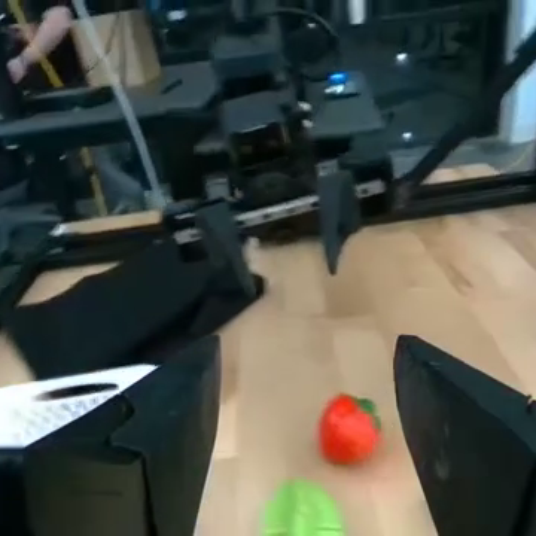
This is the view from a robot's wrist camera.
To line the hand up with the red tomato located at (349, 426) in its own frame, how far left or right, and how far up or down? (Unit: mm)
right by 46 mm / down by 158 mm

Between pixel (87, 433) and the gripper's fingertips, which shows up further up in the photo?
the gripper's fingertips

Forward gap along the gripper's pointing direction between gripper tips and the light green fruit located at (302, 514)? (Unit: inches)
roughly 4.5 in

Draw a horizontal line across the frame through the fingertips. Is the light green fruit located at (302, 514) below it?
yes

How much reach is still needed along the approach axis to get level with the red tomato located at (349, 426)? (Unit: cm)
roughly 18.0 cm

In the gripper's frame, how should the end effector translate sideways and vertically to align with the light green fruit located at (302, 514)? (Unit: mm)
right by 10 mm / down by 169 mm

